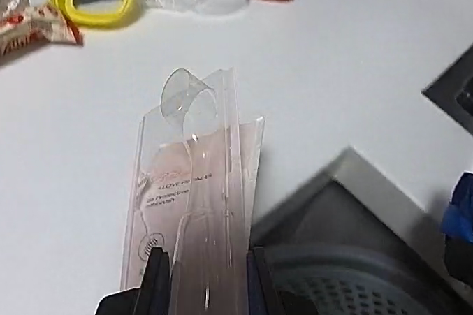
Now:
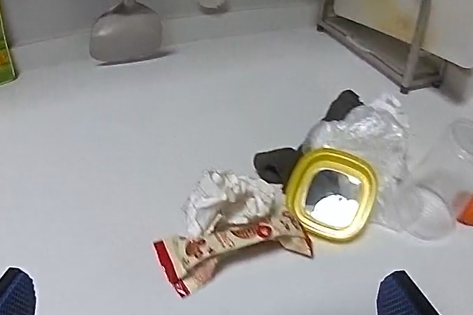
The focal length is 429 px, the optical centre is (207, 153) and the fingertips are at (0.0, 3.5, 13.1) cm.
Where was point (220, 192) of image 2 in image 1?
out of view
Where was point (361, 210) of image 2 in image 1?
out of view
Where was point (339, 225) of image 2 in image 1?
[110, 12]
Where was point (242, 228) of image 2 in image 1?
out of view
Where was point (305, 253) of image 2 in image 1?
[71, 41]
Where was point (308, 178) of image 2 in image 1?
out of view
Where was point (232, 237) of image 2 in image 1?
out of view
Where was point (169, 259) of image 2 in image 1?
out of view
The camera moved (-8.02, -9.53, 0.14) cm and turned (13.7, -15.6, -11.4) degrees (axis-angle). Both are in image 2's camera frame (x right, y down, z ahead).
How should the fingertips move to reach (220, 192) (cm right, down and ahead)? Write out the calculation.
Same point in image 1: out of view, so can't triangulate
Depth ≈ 30.7 cm
Right of the camera = (x - centre x) × depth / focal length = (220 - 207) × 30.7 / 429 = 0.9 cm
Down from the camera = (y - centre y) × depth / focal length = (192 - 153) × 30.7 / 429 = 2.8 cm
From the fingertips = (right, down, depth) - fingertips = (0.9, 2.8, 30.7) - (0.0, 3.5, 13.1) = (0.9, -0.7, 17.6) cm
Would closing now pinch that exact spot? no
